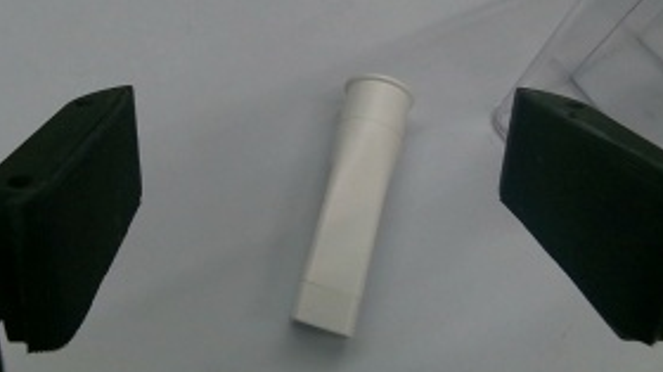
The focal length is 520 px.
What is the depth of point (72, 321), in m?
0.076
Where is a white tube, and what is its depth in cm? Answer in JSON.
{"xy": [377, 95], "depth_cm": 18.4}
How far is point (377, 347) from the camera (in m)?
0.169
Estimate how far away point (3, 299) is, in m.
0.071
